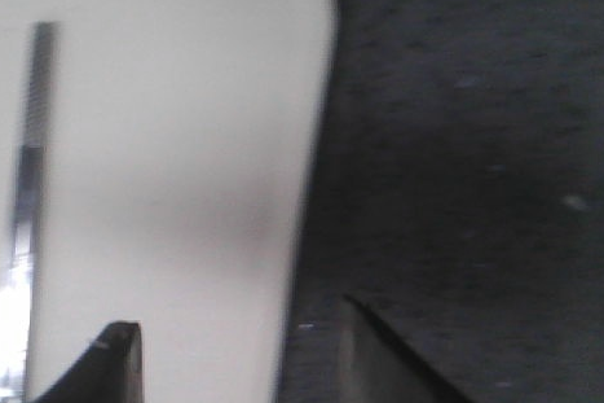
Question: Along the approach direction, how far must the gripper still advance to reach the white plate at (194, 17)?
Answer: Roughly 0.120 m ahead of the tips.

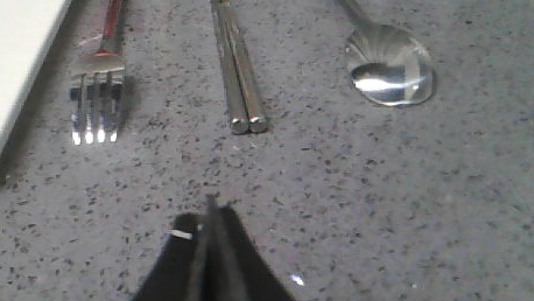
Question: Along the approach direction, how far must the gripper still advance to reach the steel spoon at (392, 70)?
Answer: Roughly 0.142 m ahead of the tips.

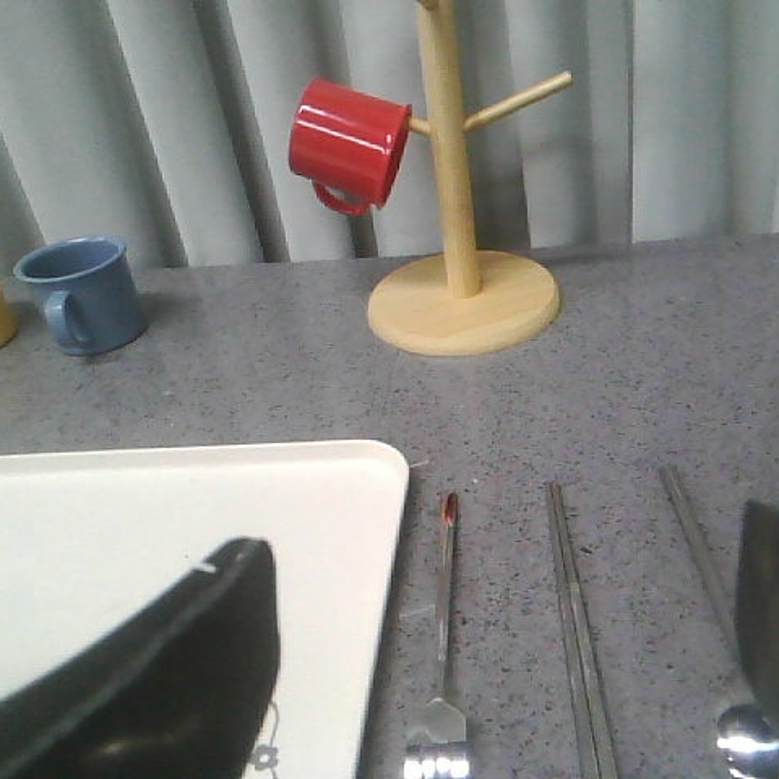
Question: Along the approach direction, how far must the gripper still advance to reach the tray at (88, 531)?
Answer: Roughly 0.273 m ahead of the tips.

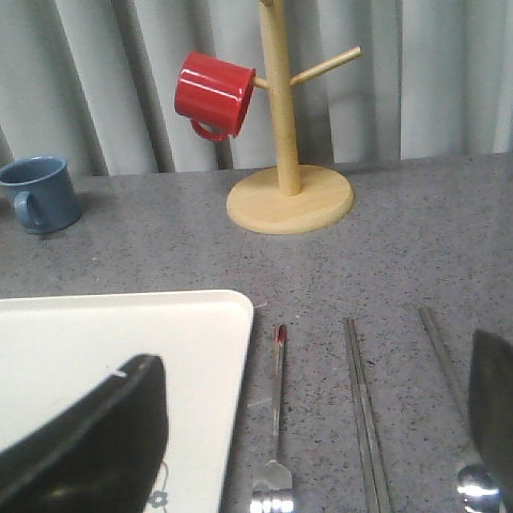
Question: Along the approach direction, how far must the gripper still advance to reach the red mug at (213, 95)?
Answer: Roughly 0.435 m ahead of the tips.

